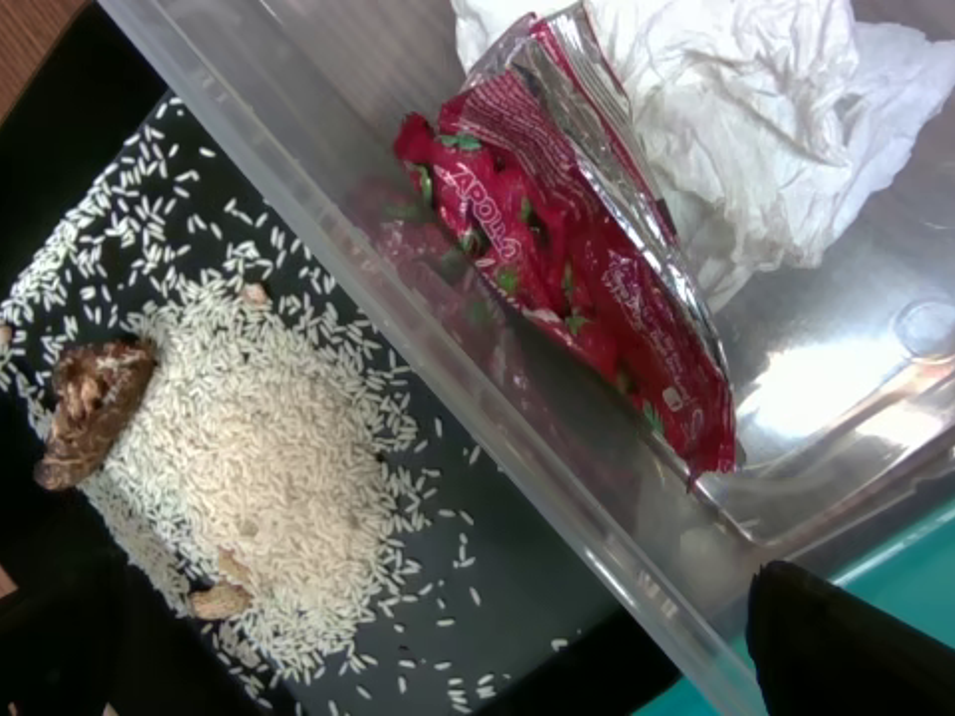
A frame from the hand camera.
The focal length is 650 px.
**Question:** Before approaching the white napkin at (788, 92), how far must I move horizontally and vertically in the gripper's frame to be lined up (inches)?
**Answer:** Right: 3.4 inches / up: 2.4 inches.

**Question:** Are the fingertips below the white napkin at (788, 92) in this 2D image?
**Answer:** Yes.

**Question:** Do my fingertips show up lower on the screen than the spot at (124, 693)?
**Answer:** No.

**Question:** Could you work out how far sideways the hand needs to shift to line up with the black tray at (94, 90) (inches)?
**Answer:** Left: 4.8 inches.

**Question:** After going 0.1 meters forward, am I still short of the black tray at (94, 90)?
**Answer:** Yes.

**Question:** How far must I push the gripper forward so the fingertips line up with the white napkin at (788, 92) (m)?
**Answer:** 0.104 meters.

